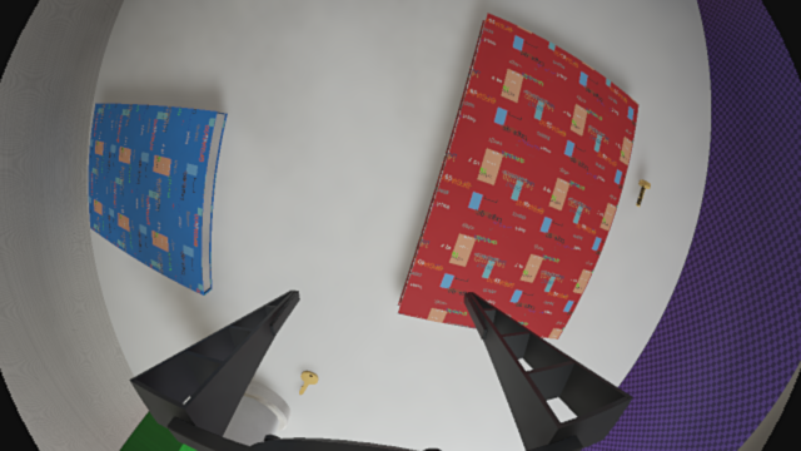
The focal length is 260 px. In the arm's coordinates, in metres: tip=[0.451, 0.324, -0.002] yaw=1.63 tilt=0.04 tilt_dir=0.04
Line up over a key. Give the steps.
Key: at (308, 380)
Spot straight below the gripper: (384, 264)
Offset right in the picture ≈ -0.084 m
Offset up in the picture ≈ -0.139 m
Picture right, in the arm's axes = (cos(yaw), sin(yaw)) = (cos(1.63), sin(1.63)) = (-0.059, 0.998)
Picture up, in the arm's axes = (-sin(yaw), cos(yaw)) = (-0.998, -0.059)
Move = offset right * picture right + offset up * picture up = -0.084 * (-0.059, 0.998) + (-0.139) * (-0.998, -0.059) = (0.144, -0.076) m
Goal = tip + move = (0.451, 0.324) + (0.144, -0.076) = (0.595, 0.248) m
Length of the move = sqrt(0.144^2 + (-0.076)^2) = 0.163 m
Already lined up (within 0.02 m)? 0.163 >= 0.02, so no
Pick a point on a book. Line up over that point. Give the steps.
Book: at (522, 186)
Spot straight below the gripper: (384, 264)
Offset right in the picture ≈ 0.103 m
Offset up in the picture ≈ 0.066 m
Picture right, in the arm's axes = (cos(yaw), sin(yaw)) = (cos(1.63), sin(1.63)) = (-0.059, 0.998)
Picture up, in the arm's axes = (-sin(yaw), cos(yaw)) = (-0.998, -0.059)
Move = offset right * picture right + offset up * picture up = 0.103 * (-0.059, 0.998) + 0.066 * (-0.998, -0.059) = (-0.072, 0.099) m
Goal = tip + move = (0.451, 0.324) + (-0.072, 0.099) = (0.379, 0.423) m
Length of the move = sqrt((-0.072)^2 + 0.099^2) = 0.122 m
Already lined up (within 0.02 m)? 0.122 >= 0.02, so no
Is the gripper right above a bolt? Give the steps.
Bolt: at (641, 192)
Spot straight below the gripper: (384, 264)
Offset right in the picture ≈ 0.256 m
Offset up in the picture ≈ 0.070 m
Picture right, in the arm's axes = (cos(yaw), sin(yaw)) = (cos(1.63), sin(1.63)) = (-0.059, 0.998)
Picture up, in the arm's axes = (-sin(yaw), cos(yaw)) = (-0.998, -0.059)
Move = offset right * picture right + offset up * picture up = 0.256 * (-0.059, 0.998) + 0.070 * (-0.998, -0.059) = (-0.085, 0.251) m
Goal = tip + move = (0.451, 0.324) + (-0.085, 0.251) = (0.366, 0.575) m
Length of the move = sqrt((-0.085)^2 + 0.251^2) = 0.265 m
Lined up (within 0.02 m)? 0.265 >= 0.02, so no
